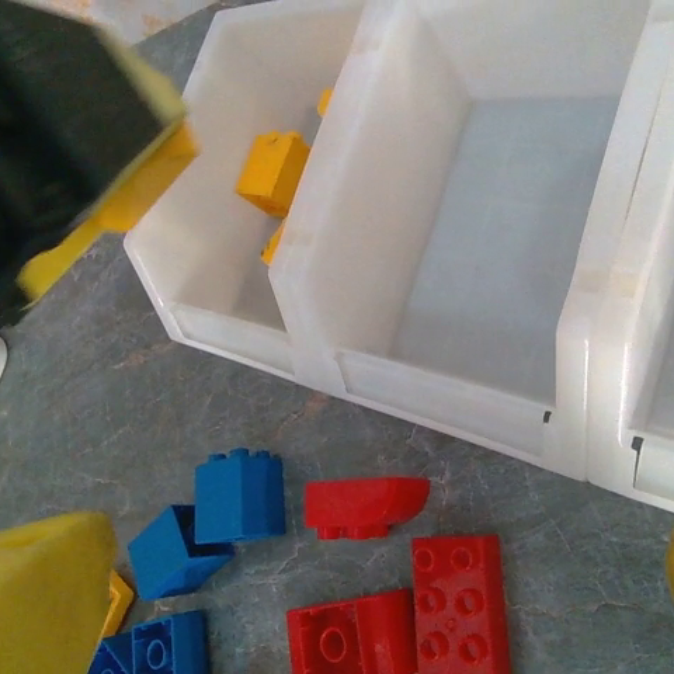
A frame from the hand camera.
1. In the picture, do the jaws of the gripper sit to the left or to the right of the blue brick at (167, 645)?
right
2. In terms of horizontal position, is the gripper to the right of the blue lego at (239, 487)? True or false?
true
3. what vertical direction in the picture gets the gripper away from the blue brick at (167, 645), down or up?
up
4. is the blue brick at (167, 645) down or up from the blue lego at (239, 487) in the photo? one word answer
down
